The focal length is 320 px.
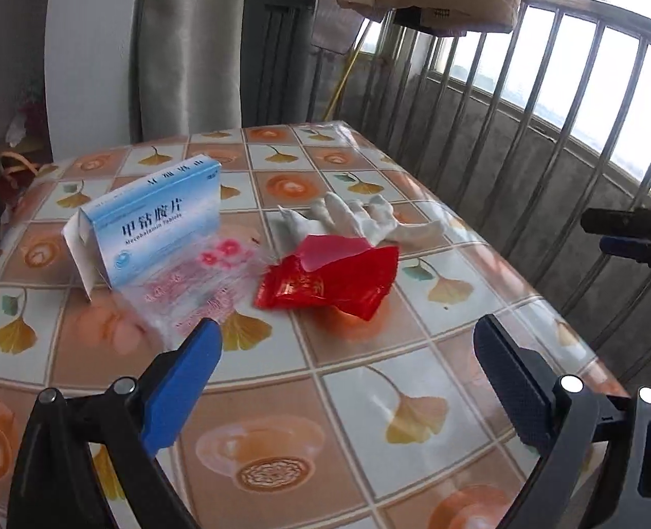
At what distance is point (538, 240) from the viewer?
0.879m

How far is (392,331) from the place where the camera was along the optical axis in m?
0.233

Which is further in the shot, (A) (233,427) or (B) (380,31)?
(B) (380,31)

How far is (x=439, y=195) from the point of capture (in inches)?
51.99

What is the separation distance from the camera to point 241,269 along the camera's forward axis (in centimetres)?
25.4

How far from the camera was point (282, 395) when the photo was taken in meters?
0.180

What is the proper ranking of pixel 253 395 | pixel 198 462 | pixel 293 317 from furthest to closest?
pixel 293 317, pixel 253 395, pixel 198 462

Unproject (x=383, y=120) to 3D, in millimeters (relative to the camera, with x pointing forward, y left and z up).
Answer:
(1668, -328, 825)

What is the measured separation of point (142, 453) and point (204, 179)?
0.237 meters

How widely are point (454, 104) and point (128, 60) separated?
1.230 metres

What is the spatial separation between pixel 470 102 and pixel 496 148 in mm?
237

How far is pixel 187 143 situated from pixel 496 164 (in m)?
1.025

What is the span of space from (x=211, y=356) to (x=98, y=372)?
0.426ft

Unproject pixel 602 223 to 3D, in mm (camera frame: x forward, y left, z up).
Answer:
(153, -188, 23)

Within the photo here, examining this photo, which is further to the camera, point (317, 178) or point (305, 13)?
point (305, 13)

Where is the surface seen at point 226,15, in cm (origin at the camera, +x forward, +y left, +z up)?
(64.2, 29.2, 67.4)

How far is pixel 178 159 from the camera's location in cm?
39.4

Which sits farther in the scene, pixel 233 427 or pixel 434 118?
pixel 434 118

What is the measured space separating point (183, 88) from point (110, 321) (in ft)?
2.538

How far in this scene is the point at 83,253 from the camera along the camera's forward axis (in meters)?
0.183

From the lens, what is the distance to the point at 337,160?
47.1 centimetres

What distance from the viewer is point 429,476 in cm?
14.7

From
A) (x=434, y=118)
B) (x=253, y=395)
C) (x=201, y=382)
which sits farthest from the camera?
(x=434, y=118)
